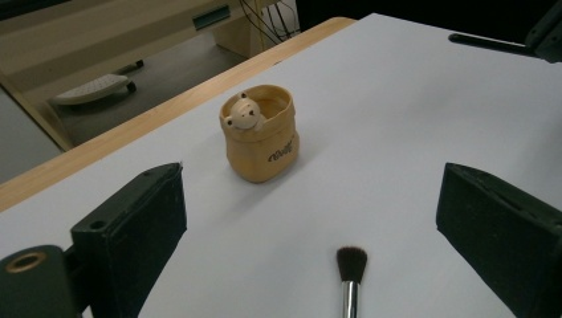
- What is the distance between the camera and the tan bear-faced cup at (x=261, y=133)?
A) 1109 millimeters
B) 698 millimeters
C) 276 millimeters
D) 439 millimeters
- C
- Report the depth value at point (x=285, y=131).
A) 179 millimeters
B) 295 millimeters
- B
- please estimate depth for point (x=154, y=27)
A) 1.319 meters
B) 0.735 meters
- A
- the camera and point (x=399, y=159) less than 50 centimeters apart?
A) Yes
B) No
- A
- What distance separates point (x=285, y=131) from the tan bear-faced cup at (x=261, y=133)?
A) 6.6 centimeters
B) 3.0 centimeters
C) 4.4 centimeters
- B
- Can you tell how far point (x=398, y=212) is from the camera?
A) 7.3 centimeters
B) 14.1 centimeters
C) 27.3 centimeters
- C
